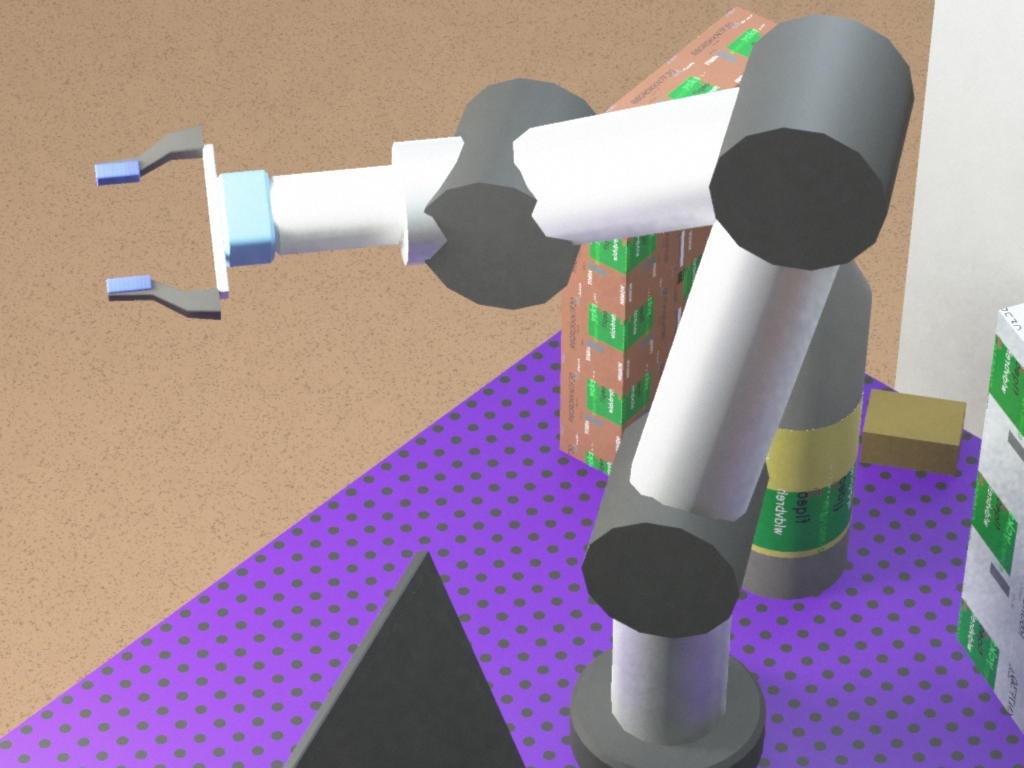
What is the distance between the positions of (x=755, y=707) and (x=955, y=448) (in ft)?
0.96

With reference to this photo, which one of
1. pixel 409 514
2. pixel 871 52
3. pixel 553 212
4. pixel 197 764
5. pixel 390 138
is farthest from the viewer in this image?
pixel 390 138

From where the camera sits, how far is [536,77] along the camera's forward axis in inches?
153.63

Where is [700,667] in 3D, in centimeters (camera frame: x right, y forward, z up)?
(11.6, 203.8, -17.4)

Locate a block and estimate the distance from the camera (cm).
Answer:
[913,432], 230.2 cm

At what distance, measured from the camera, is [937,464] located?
2.31 metres

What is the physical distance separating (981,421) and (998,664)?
75.8cm

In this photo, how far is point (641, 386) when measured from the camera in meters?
2.27

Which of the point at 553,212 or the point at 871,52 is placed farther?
the point at 553,212

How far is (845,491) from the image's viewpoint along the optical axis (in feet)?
7.16

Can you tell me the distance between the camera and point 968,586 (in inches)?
84.89

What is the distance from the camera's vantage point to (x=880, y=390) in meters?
2.33

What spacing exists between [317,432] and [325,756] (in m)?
1.59

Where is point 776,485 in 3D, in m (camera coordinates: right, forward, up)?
(0.172, 2.155, -0.066)

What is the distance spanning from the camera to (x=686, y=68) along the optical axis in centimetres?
221.1

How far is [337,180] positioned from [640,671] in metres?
0.36

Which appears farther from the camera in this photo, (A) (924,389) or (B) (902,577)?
(A) (924,389)

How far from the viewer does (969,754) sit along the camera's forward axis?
2.12m
